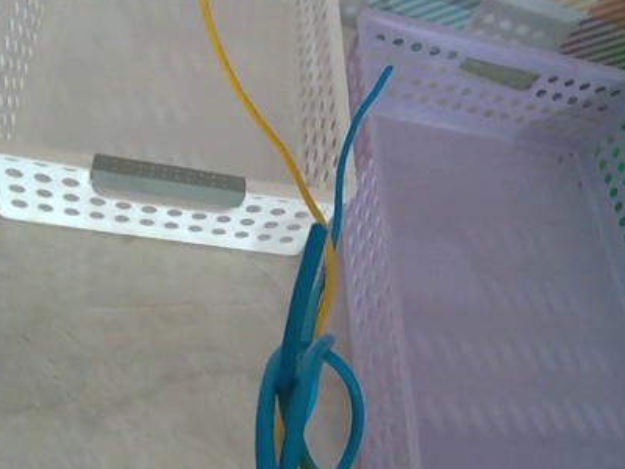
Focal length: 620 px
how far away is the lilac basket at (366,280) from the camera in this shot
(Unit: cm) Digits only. 37.5
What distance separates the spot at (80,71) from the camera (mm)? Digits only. 439
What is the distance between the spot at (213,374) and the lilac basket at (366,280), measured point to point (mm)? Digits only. 107
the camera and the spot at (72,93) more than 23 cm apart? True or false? True.
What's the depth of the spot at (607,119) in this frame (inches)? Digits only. 21.2
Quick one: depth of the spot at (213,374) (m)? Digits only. 0.351
